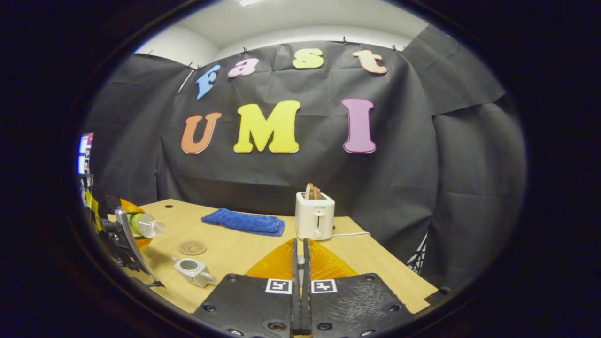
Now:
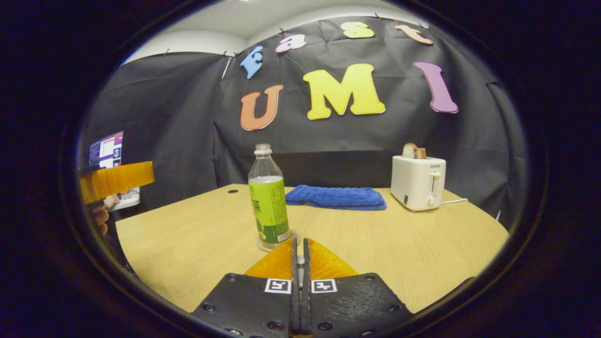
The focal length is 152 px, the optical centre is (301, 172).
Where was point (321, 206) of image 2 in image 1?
[231, 228]
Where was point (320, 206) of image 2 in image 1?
[230, 228]
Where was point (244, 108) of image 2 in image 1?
[187, 130]
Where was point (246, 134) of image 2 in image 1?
[184, 155]
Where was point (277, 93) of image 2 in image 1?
[215, 120]
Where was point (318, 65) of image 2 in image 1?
[254, 97]
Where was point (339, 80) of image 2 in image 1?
[265, 117]
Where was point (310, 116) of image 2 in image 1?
[235, 149]
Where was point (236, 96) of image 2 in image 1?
[184, 114]
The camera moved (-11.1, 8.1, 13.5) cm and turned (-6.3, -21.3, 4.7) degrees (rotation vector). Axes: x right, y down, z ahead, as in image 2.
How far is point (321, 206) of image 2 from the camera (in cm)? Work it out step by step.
Match in image 1: (231, 228)
Lens distortion: too large to triangulate
Depth ≈ 46.4 cm
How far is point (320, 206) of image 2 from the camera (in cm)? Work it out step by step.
Match in image 1: (230, 228)
Lens distortion: too large to triangulate
Depth ≈ 46.5 cm
